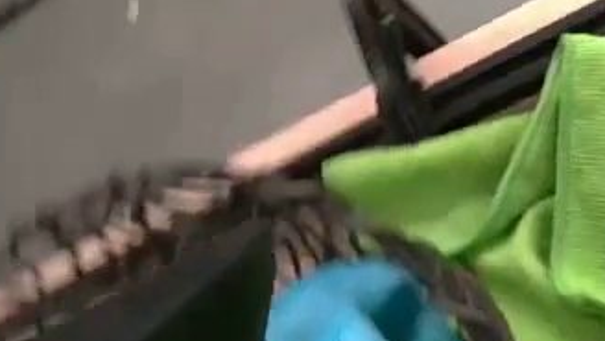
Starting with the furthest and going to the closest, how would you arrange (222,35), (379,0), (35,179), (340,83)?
1. (35,179)
2. (222,35)
3. (340,83)
4. (379,0)

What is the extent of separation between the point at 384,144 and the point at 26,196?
1.783 metres

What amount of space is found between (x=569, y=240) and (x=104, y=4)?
1827 mm

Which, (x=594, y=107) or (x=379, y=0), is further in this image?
(x=379, y=0)

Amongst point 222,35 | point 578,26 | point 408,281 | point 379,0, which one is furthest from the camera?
point 222,35

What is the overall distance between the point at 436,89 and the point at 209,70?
4.438 ft

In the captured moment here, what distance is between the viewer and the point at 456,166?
0.250 metres

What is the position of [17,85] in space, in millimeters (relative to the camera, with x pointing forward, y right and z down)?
(1976, -858, -265)

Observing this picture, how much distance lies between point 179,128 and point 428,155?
1.388 meters

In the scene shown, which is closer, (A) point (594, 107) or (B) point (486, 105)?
(A) point (594, 107)

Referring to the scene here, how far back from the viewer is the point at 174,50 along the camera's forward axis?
164.7 centimetres

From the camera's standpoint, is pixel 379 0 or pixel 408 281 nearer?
pixel 408 281

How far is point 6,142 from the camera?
195.1cm

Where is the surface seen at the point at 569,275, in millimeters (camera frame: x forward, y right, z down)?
(208, 97, 39)

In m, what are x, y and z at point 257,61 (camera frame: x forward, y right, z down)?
(1.488, -0.104, -0.268)

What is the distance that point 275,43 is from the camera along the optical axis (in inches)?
57.74

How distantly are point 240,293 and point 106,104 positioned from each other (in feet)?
5.751

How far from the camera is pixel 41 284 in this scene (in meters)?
0.302

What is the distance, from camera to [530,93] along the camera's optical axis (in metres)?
0.247

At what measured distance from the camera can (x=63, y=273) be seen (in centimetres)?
31.2

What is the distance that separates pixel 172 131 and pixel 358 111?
4.484 ft

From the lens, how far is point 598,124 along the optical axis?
0.212 meters

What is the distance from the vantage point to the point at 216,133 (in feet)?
4.986
